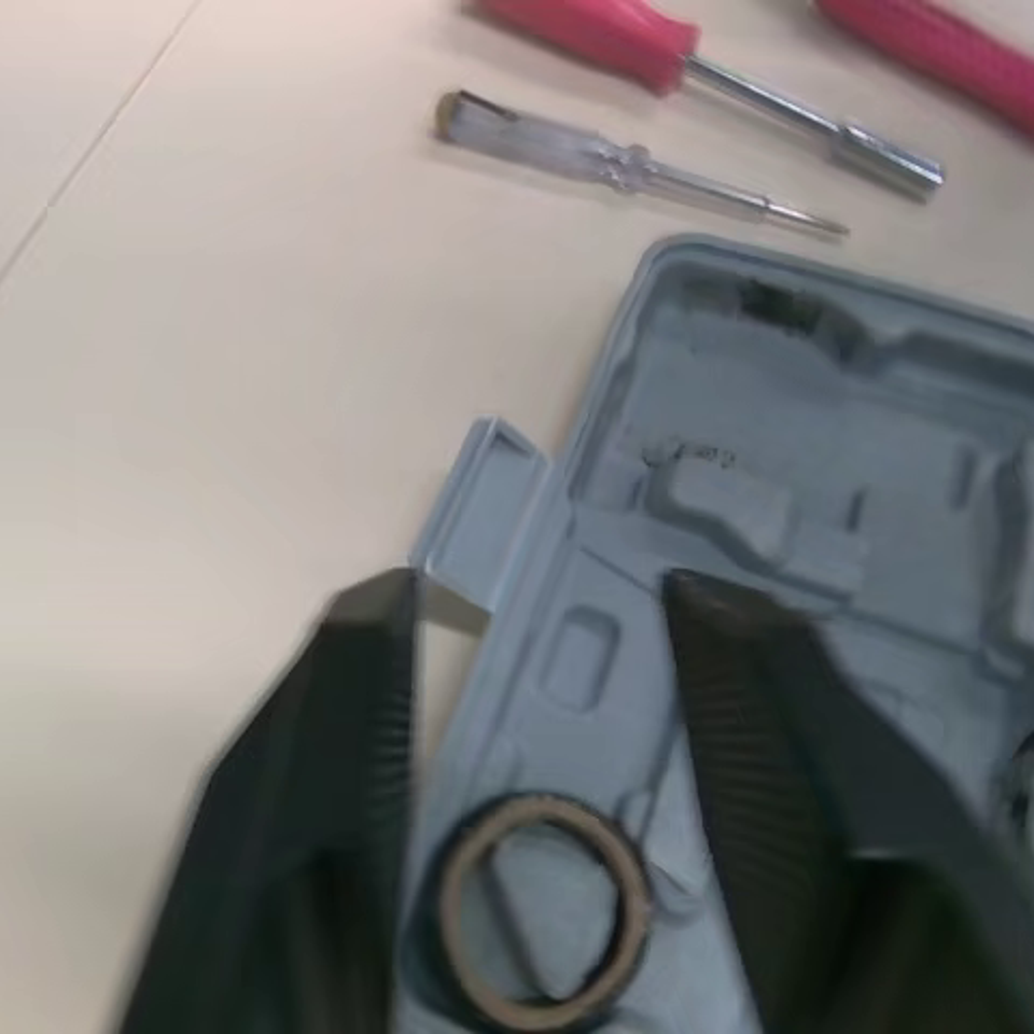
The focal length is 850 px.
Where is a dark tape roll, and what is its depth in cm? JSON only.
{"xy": [515, 813], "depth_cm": 16.6}
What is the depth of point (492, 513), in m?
0.185
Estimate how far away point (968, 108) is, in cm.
26.2
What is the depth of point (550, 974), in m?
0.156
